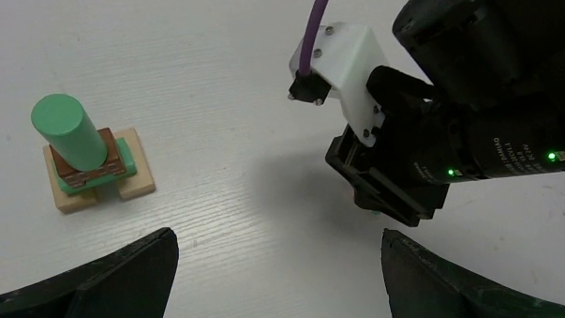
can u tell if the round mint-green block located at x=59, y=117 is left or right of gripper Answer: left
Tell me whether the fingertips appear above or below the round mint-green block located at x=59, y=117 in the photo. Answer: below
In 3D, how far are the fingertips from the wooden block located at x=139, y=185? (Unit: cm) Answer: around 22.0 centimeters
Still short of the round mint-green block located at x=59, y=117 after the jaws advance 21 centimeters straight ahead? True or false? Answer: false
